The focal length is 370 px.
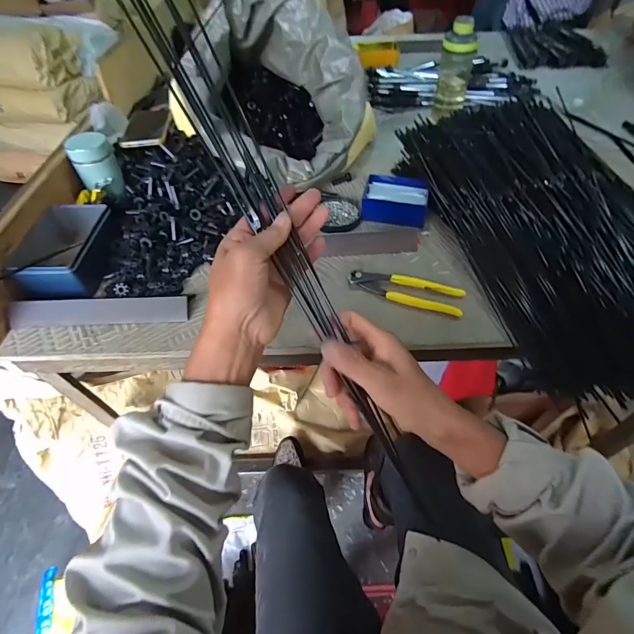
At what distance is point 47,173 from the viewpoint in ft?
2.03

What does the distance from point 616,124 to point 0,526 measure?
2.05 meters

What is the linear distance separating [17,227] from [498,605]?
803 mm

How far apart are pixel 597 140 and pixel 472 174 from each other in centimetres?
45.3

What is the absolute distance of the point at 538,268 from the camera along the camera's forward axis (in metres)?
0.50

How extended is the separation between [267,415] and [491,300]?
80.7 centimetres

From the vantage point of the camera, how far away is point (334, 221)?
2.124 feet

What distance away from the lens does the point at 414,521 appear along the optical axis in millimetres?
610

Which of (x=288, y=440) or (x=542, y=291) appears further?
(x=288, y=440)

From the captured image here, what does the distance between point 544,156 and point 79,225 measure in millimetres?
773

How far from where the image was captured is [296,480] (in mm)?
613

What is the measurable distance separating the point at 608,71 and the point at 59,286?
4.987 ft

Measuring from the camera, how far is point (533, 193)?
1.767 ft

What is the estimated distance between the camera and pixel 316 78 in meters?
0.69

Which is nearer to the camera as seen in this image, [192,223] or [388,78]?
[192,223]

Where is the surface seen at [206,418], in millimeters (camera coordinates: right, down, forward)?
(-74, 68, 259)

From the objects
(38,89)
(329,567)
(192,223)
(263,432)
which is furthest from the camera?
(38,89)

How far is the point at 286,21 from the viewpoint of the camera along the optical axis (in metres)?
0.64

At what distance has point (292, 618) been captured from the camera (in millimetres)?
496

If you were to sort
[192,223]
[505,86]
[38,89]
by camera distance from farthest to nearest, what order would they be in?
[38,89], [505,86], [192,223]

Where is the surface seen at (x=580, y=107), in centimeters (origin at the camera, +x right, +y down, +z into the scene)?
(72.0, -57.4, 96.1)

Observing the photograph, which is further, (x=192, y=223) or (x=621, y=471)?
(x=621, y=471)

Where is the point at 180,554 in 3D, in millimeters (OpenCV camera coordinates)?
(-85, 149, 245)
